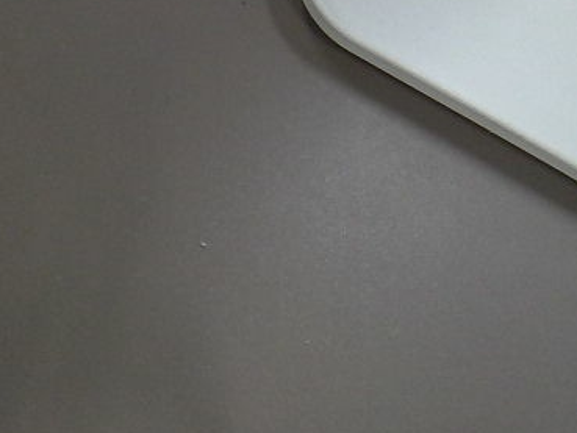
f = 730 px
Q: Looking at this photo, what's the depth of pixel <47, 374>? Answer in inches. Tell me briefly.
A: The camera sees pixel <47, 374> at a depth of 8 in.
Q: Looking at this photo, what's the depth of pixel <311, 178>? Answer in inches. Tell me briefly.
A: The camera sees pixel <311, 178> at a depth of 11 in.
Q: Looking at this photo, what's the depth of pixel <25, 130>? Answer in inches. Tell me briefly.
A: The camera sees pixel <25, 130> at a depth of 9 in.
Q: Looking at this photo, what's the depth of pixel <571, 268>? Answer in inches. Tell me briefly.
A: The camera sees pixel <571, 268> at a depth of 12 in.
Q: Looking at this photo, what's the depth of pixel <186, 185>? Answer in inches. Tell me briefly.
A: The camera sees pixel <186, 185> at a depth of 10 in.
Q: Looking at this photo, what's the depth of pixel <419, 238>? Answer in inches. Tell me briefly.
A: The camera sees pixel <419, 238> at a depth of 11 in.
